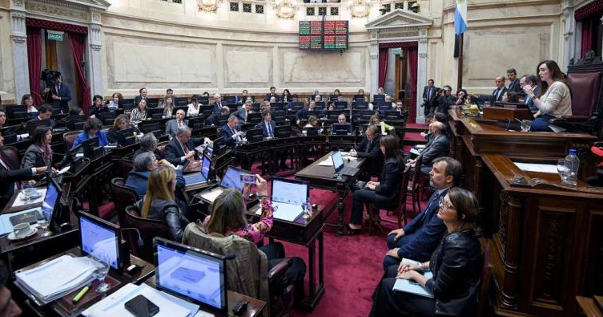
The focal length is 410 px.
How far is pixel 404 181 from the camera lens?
5167 millimetres

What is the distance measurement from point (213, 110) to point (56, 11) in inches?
185

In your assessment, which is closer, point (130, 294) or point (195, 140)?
point (130, 294)

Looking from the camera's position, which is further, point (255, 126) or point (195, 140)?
point (255, 126)

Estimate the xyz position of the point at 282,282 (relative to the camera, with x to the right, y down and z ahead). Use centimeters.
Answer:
(-14, 92, 306)

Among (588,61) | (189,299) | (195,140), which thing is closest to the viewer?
(189,299)

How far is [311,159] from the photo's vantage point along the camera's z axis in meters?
9.83

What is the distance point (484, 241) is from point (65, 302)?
10.3ft

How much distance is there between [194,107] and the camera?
36.7ft

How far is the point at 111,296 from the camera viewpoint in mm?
2267

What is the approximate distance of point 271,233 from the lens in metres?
3.72

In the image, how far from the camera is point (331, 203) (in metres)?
6.42

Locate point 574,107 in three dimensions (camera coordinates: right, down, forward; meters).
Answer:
(3.36, -0.63, 4.98)

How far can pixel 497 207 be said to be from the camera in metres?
3.48

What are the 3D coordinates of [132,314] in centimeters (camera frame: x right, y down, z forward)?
(-87, 80, 212)

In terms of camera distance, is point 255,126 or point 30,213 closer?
point 30,213

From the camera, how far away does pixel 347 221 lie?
583 cm

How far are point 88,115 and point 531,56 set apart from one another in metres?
11.8

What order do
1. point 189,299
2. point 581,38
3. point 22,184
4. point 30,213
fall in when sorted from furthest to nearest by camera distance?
point 581,38 > point 22,184 > point 30,213 > point 189,299

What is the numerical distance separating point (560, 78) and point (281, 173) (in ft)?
18.9

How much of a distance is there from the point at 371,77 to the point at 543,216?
13.9 meters

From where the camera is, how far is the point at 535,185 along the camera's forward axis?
2410 mm

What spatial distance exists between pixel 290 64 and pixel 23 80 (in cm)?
914
